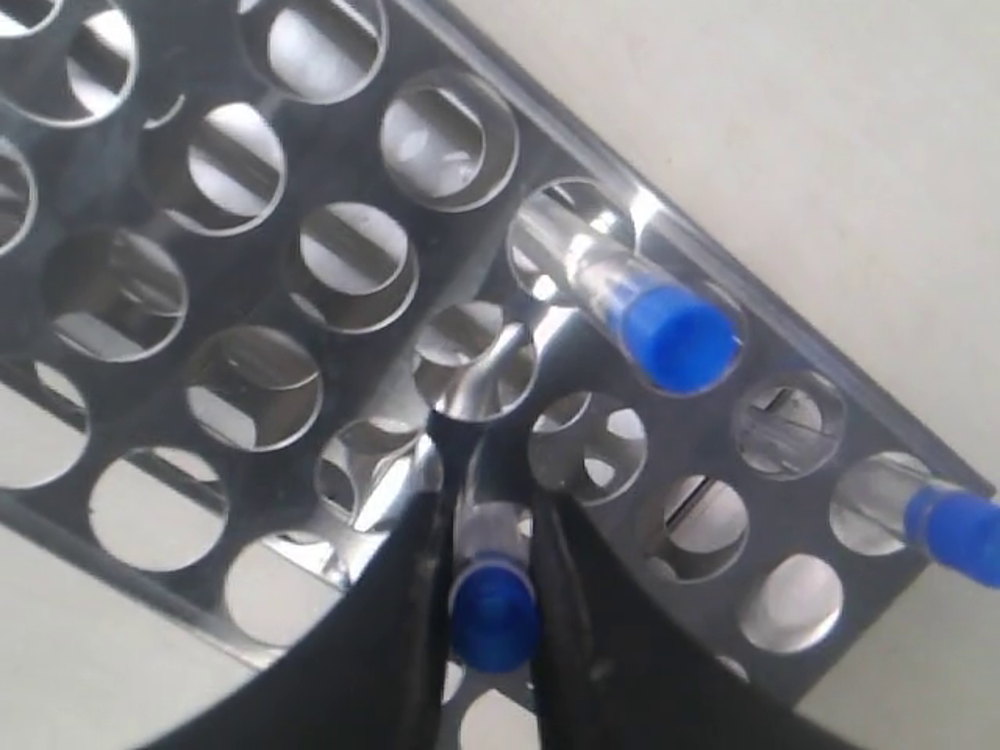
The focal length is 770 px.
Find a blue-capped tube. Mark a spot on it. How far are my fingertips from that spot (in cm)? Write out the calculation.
Where the fingertips would meet: at (494, 547), depth ≈ 12.0 cm
Blue-capped tube: at (935, 516), depth ≈ 11.6 cm
Forward = object depth - fingertip depth = 11.6 - 12.0 = -0.4 cm
Right of the fingertips ≈ 6.6 cm
Down from the fingertips ≈ -0.6 cm
Total distance = √(forward² + right² + down²) = √((-0.4)² + 6.6² + (-0.6)²) = 6.6 cm
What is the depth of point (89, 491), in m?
0.13
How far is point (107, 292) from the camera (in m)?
0.12
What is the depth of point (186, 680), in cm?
22.8
